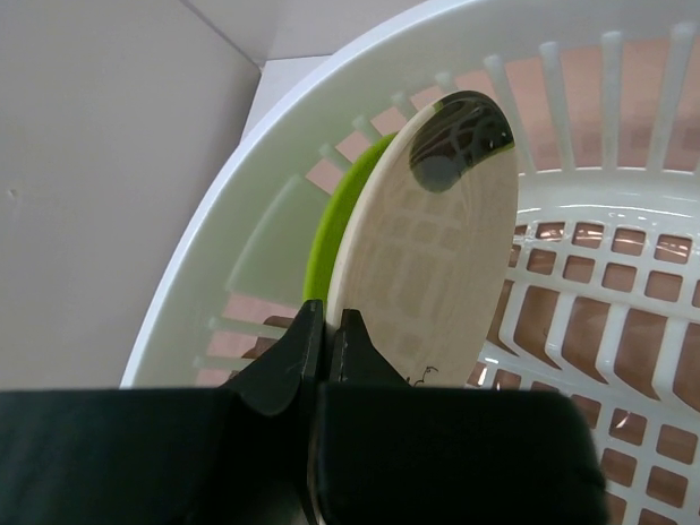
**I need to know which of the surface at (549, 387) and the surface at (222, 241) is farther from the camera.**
surface at (549, 387)

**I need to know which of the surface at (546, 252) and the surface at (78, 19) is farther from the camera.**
surface at (78, 19)

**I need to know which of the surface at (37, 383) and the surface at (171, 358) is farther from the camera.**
surface at (37, 383)

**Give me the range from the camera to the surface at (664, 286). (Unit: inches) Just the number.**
9.6

